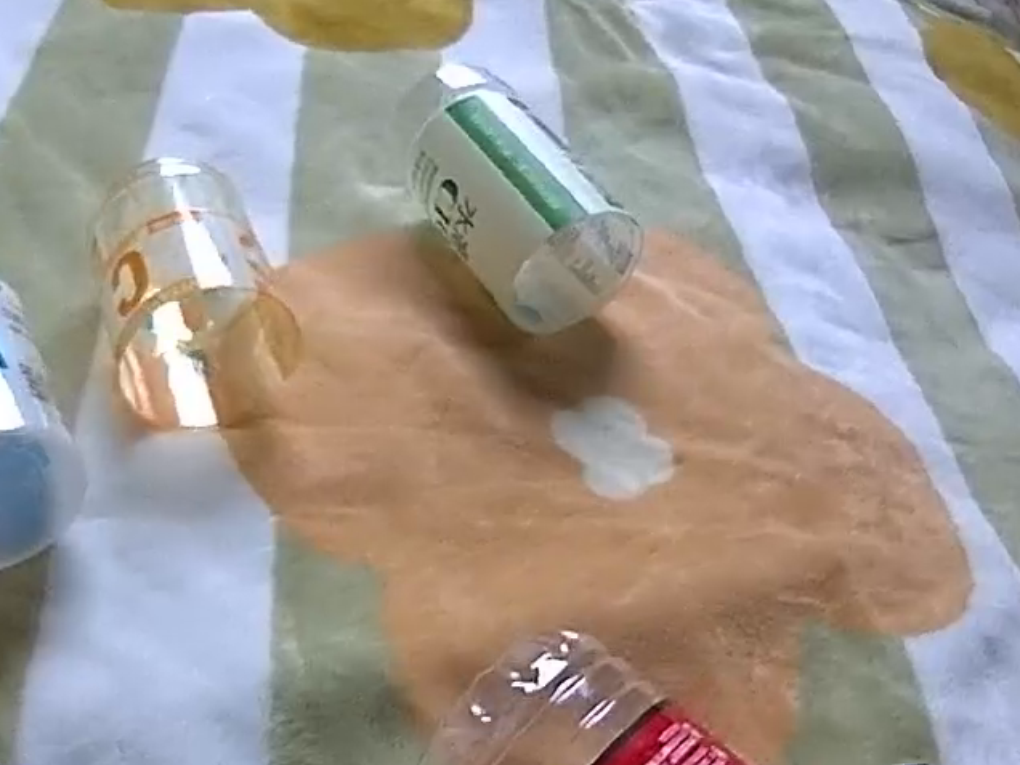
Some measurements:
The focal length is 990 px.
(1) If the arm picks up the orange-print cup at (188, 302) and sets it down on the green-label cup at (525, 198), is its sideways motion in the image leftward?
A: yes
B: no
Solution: B
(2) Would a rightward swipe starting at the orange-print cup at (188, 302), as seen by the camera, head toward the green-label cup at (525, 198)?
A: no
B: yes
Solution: B
